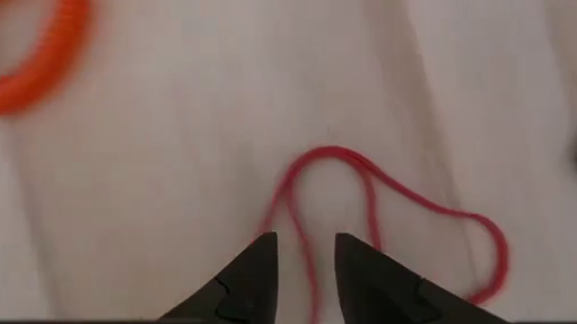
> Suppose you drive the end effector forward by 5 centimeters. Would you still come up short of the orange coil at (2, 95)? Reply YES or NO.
NO
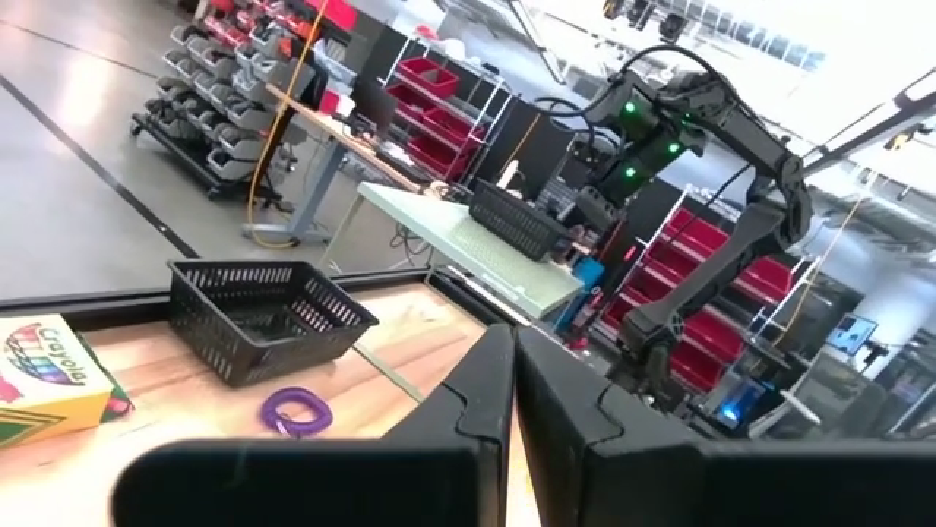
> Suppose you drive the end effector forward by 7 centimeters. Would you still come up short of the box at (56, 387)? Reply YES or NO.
YES
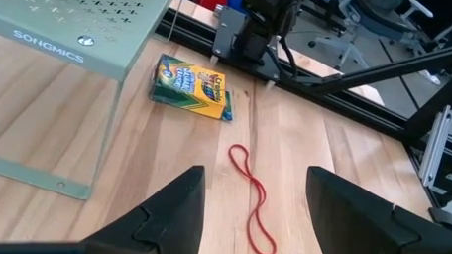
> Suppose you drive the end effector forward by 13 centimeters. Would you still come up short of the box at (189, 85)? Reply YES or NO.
YES
